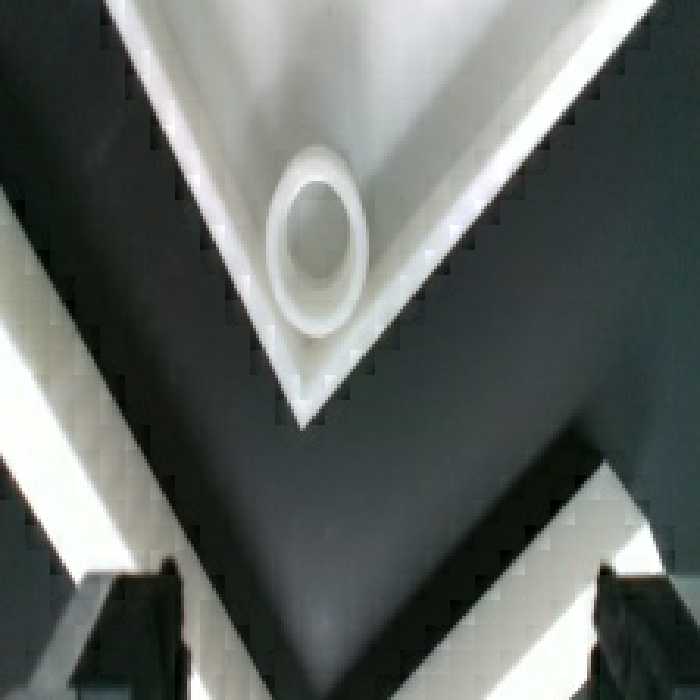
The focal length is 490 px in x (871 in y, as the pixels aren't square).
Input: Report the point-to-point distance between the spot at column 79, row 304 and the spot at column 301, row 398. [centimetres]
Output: 8.9cm.
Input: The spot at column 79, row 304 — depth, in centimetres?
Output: 18.3cm.
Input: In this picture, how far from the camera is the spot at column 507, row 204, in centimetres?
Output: 18.4cm.
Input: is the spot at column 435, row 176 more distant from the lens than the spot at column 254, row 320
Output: Yep.
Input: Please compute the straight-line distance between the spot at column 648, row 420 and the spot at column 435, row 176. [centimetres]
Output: 10.6cm.
